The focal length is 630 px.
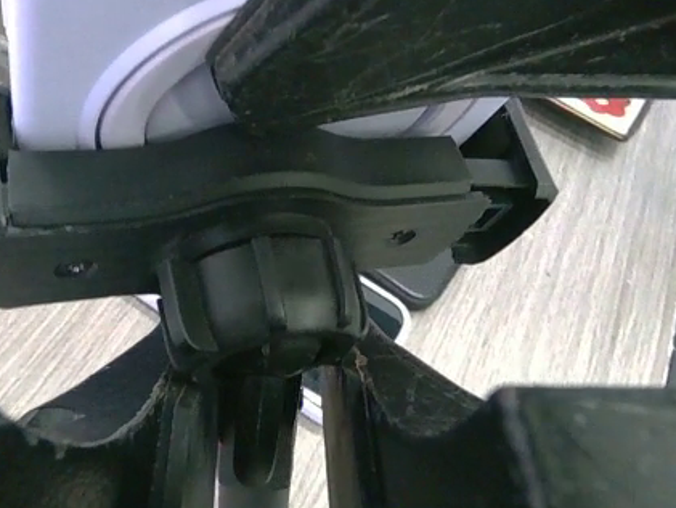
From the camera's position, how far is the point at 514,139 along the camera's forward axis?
10.7 cm

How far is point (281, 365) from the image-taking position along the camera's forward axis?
9.1cm

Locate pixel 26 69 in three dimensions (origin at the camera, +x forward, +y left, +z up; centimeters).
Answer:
(6.3, 3.3, 2.0)

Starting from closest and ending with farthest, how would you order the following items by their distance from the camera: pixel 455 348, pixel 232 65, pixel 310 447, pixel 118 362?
pixel 232 65
pixel 118 362
pixel 310 447
pixel 455 348

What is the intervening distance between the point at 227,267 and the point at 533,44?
4.6 centimetres

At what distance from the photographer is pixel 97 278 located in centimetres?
8.7

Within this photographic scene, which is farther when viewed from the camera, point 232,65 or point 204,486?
point 204,486

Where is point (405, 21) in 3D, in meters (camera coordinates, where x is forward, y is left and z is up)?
(0.058, -0.006, 0.022)

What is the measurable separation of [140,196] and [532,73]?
0.048m

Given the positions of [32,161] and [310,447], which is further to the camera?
[310,447]

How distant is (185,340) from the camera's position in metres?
0.081

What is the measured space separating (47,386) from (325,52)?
26.2cm

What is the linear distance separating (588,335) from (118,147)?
1.082 ft

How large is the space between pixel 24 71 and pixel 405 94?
4.1 centimetres

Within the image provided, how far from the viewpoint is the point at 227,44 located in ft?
0.207

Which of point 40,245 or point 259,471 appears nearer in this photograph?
point 40,245

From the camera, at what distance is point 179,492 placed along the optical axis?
7.5cm

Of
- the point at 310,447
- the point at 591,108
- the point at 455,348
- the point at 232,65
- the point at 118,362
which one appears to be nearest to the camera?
the point at 232,65

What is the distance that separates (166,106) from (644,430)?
0.061m

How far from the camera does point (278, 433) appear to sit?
0.108 metres

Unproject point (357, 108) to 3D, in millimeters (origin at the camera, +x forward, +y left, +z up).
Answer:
(72, -2, 17)

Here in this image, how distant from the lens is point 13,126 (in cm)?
7.3

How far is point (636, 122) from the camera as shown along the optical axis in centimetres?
44.2
